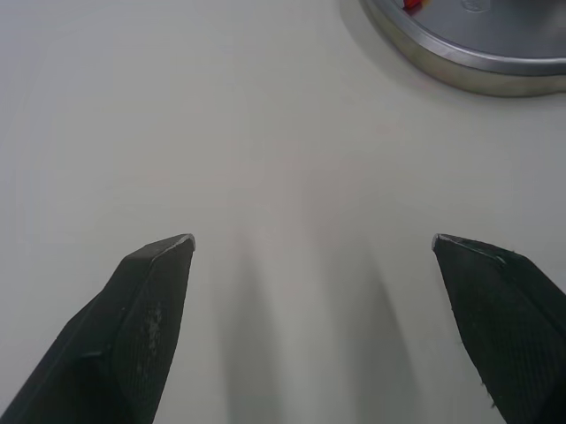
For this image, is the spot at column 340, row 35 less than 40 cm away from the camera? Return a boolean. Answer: True
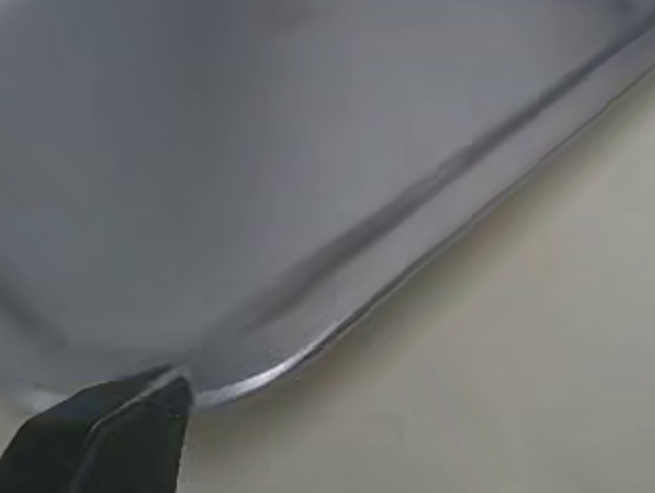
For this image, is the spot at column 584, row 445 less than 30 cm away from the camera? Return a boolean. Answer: True
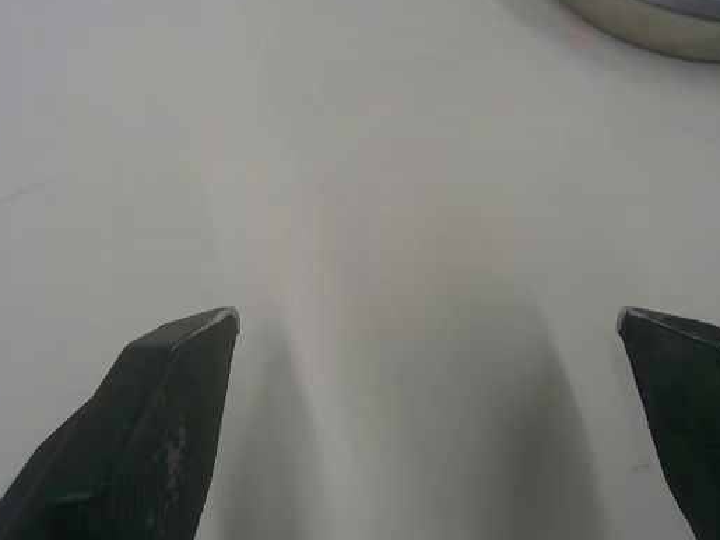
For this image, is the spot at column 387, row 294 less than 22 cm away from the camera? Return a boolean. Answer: True
